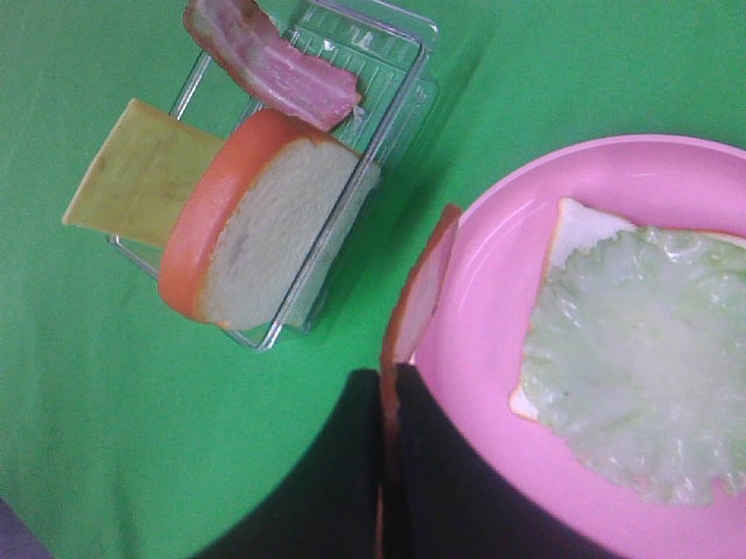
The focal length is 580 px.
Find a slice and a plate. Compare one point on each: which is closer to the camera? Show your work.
Slice: at (254, 214), depth ≈ 23.5 cm
Plate: at (667, 181), depth ≈ 28.1 cm
Compare the depths: 23.5 < 28.1
Closer: slice
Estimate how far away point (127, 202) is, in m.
0.338
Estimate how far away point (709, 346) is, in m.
0.250
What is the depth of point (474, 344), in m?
0.303
